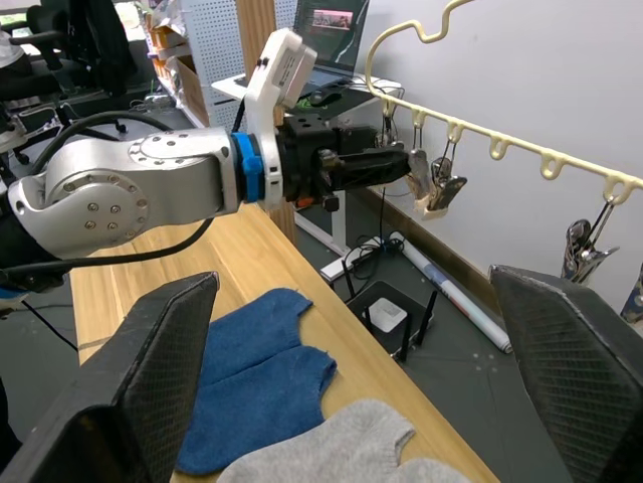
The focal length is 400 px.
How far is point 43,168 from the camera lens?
26.8 cm

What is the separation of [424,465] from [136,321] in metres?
0.325

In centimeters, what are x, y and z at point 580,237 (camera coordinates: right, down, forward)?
(13.8, 0.1, 21.1)

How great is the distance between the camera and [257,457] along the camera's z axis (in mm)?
325

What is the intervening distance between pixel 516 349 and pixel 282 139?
22.1 centimetres

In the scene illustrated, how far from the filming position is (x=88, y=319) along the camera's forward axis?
1.540 feet

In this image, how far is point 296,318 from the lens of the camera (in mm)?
454

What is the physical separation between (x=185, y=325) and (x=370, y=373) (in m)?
0.352

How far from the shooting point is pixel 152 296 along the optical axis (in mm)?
82

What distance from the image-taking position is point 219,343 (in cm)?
42.9

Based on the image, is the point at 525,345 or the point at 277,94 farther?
the point at 277,94

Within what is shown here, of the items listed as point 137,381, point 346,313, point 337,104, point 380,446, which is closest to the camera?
point 137,381

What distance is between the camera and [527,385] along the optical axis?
8.8cm

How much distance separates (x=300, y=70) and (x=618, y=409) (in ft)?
0.835

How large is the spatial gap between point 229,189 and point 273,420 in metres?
0.218

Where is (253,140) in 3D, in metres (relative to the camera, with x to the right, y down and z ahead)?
(-0.049, -0.066, 0.271)

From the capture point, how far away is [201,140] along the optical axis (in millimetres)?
259

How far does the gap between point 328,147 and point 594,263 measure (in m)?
0.180

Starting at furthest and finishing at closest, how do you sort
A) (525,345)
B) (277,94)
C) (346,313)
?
(346,313) > (277,94) > (525,345)

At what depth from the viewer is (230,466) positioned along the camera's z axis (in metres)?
0.317

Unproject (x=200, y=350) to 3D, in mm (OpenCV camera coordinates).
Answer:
(-29, 26, 91)

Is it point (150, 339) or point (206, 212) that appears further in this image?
point (206, 212)

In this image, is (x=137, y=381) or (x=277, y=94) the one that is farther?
(x=277, y=94)
